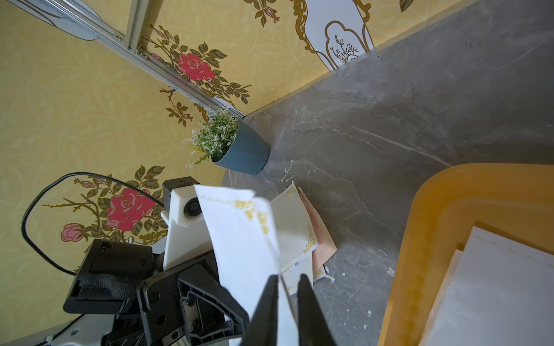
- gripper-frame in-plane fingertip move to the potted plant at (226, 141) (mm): left: 147 and down: 60
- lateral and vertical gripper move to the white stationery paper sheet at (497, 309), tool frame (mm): right: 199 and down: 98
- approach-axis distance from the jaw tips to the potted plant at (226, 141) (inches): 16.0
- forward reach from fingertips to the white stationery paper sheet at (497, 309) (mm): 49
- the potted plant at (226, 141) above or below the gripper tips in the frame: above
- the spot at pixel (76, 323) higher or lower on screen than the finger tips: lower
